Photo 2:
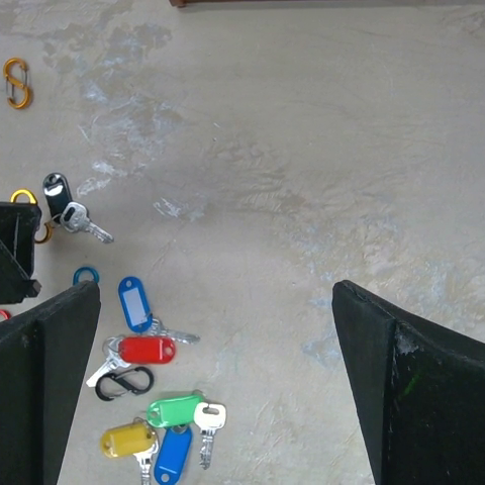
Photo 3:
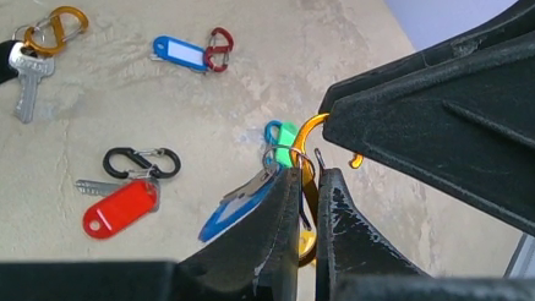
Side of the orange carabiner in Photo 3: left.
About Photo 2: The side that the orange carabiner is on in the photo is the left.
